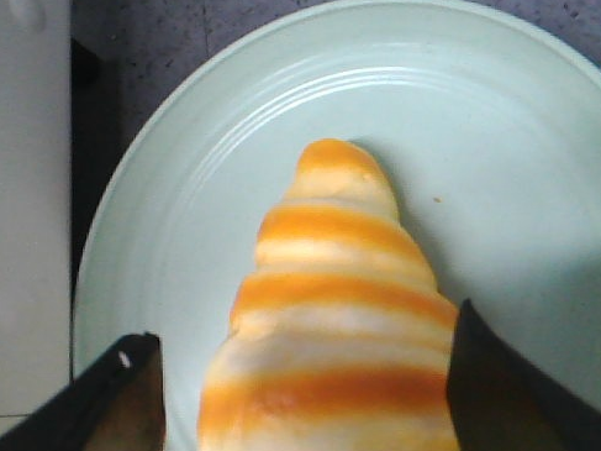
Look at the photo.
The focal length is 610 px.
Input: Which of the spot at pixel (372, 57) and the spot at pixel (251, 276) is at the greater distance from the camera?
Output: the spot at pixel (372, 57)
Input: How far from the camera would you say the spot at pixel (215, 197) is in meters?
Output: 0.239 meters
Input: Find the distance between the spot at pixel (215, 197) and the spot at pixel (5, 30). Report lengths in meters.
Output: 0.101 meters
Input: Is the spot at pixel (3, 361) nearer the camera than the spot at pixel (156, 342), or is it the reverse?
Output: the spot at pixel (156, 342)
